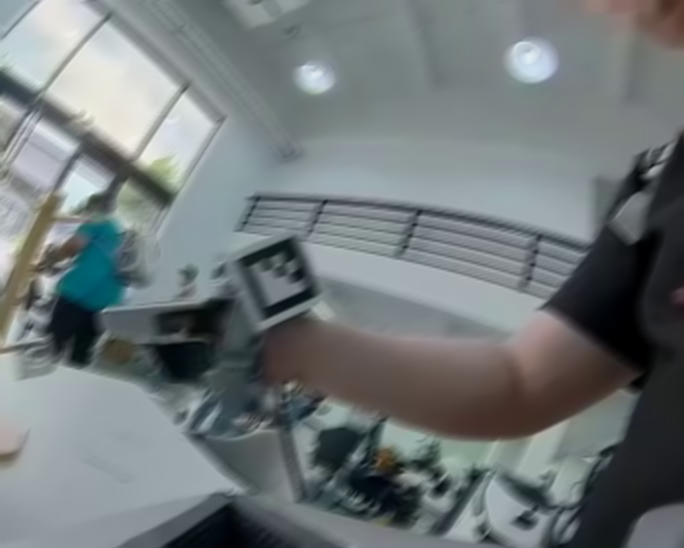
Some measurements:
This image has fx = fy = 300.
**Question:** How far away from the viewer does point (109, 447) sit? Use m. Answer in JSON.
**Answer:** {"answer_m": 0.35}

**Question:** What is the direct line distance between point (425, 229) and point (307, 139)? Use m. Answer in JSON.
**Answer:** {"answer_m": 3.06}

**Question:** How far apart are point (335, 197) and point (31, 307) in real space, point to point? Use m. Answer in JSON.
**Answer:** {"answer_m": 4.36}

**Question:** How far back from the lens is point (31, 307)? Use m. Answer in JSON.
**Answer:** {"answer_m": 1.44}

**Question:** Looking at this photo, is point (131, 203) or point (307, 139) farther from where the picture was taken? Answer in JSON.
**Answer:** {"answer": "point (307, 139)"}

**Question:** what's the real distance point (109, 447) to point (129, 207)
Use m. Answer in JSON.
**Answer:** {"answer_m": 4.73}

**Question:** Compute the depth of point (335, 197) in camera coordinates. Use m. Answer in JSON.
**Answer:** {"answer_m": 5.00}

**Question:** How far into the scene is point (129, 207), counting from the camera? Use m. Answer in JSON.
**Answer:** {"answer_m": 3.91}

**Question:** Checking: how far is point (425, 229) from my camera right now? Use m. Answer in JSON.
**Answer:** {"answer_m": 4.26}

